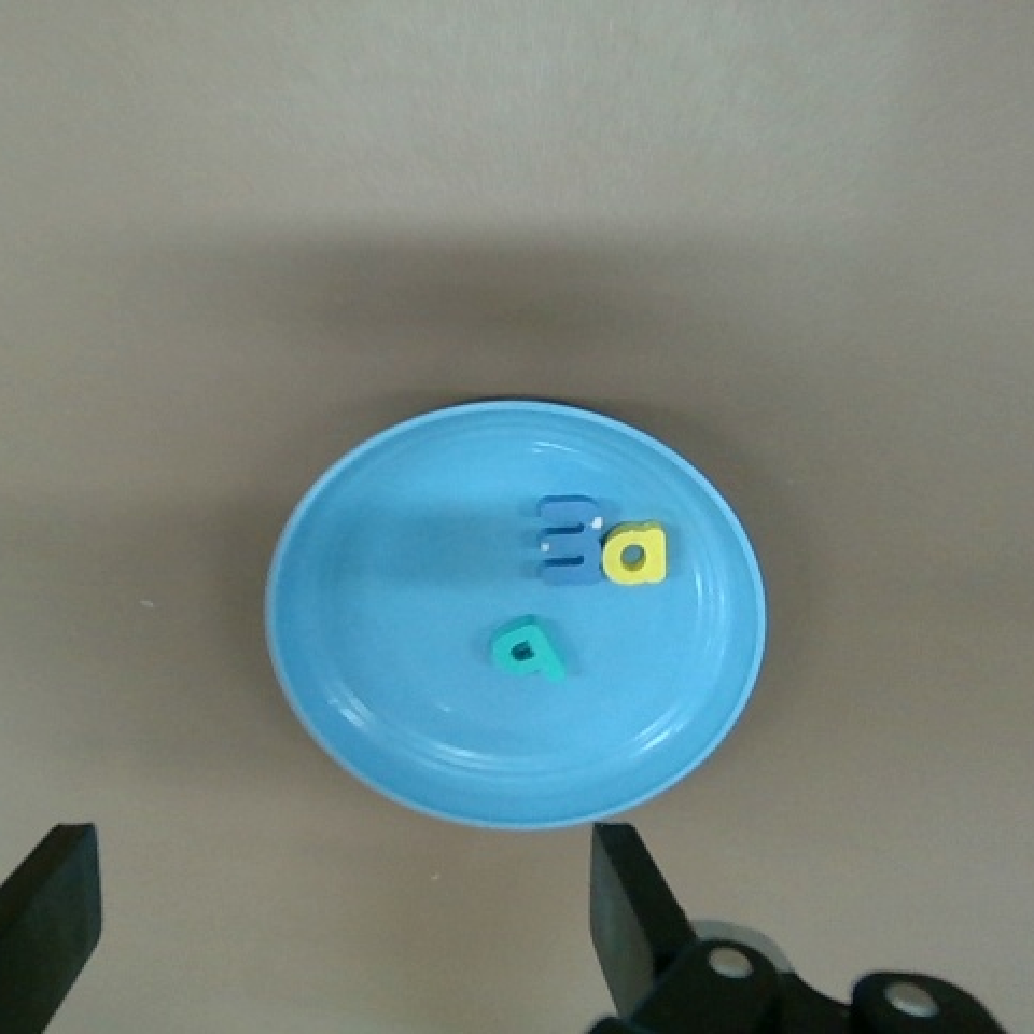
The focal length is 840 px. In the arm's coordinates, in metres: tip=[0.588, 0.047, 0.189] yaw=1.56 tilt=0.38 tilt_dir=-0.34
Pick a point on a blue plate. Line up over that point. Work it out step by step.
Blue plate: at (406, 559)
Where the gripper would land: (431, 481)
Gap right in the picture ≈ -0.012 m
Gap up in the picture ≈ -0.035 m
Picture right, in the arm's axes = (cos(yaw), sin(yaw)) = (cos(1.56), sin(1.56)) = (0.011, 1.000)
Picture up, in the arm's axes = (-sin(yaw), cos(yaw)) = (-1.000, 0.011)
Move = gap right * picture right + gap up * picture up = -0.012 * (0.011, 1.000) + (-0.035) * (-1.000, 0.011) = (0.035, -0.012) m
New position = tip + move = (0.588, 0.047) + (0.035, -0.012) = (0.623, 0.035) m
Distance to move = sqrt(0.035^2 + (-0.012)^2) = 0.037 m
Lined up already (within 0.02 m)? 0.037 >= 0.02, so no
